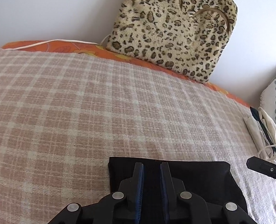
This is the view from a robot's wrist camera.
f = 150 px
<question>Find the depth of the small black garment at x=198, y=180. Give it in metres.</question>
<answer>Around 0.172m.</answer>
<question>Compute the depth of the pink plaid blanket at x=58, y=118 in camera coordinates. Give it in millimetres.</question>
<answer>Around 182mm.</answer>
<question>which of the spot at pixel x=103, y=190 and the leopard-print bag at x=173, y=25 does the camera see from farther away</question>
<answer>The leopard-print bag at x=173, y=25.</answer>
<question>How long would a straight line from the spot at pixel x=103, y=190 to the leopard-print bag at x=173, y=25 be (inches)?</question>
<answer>Around 17.0in.</answer>
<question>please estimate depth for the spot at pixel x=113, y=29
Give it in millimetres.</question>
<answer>Around 360mm.</answer>
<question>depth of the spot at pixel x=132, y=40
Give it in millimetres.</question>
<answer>Around 373mm.</answer>
